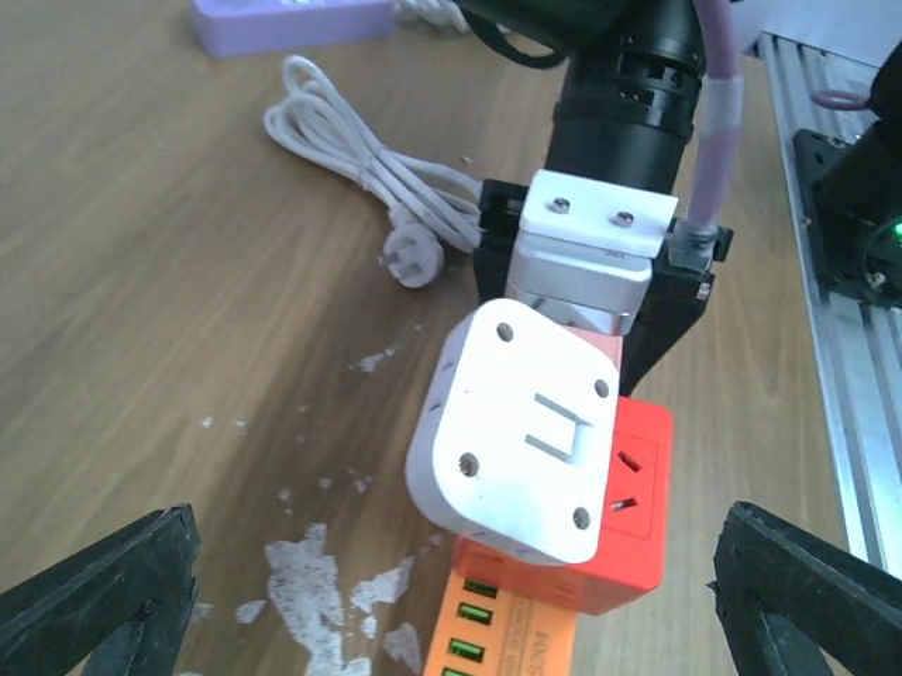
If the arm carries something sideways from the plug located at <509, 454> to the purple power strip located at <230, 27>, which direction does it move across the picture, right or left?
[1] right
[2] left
2
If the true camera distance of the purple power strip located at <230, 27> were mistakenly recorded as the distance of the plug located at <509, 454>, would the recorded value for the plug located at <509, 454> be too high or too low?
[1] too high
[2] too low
1
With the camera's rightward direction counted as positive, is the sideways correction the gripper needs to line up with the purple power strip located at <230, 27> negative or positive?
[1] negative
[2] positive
1
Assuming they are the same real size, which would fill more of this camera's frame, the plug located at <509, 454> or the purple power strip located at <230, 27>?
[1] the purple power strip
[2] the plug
2
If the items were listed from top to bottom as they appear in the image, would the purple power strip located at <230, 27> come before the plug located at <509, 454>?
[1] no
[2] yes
2
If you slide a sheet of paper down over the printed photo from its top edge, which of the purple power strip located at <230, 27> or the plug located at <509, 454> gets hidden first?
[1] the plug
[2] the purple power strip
2
